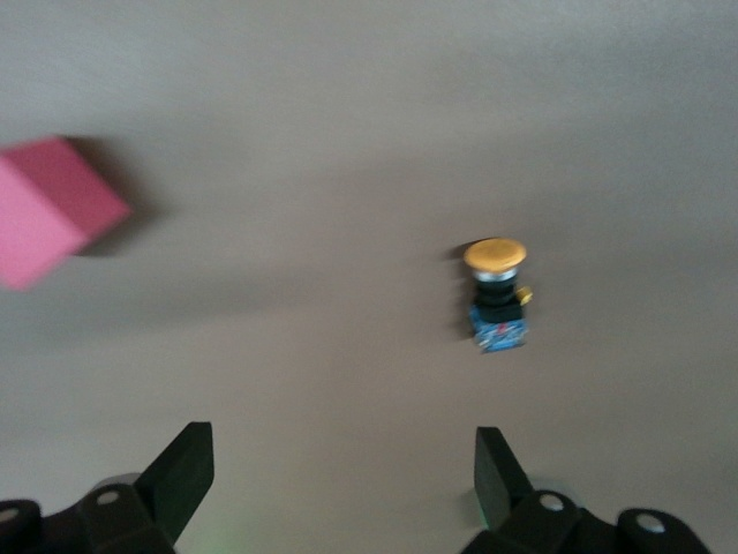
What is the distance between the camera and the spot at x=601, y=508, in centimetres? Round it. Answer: Roughly 46 cm.
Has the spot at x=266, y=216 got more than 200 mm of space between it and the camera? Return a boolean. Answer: True
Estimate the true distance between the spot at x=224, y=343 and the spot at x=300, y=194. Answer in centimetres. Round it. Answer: Close to 14 cm.
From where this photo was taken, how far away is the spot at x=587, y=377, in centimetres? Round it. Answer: 39 cm, roughly.
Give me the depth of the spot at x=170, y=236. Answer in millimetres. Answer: Somewhere near 310 mm.
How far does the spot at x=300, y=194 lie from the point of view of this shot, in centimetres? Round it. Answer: Roughly 30 cm from the viewpoint.
